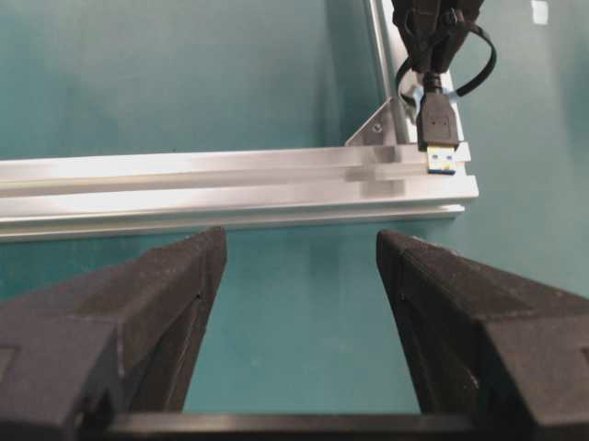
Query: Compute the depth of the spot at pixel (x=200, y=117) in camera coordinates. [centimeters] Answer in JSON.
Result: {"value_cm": 31.2}
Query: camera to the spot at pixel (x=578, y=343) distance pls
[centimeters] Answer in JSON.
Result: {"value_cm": 8.9}
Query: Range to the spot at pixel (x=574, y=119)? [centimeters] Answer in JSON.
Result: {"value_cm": 33.4}
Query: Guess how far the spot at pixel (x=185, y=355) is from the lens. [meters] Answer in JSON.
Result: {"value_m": 0.132}
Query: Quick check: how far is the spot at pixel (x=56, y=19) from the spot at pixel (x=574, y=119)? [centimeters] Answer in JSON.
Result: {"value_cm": 29.8}
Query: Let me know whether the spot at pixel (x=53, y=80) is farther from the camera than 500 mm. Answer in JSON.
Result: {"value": false}
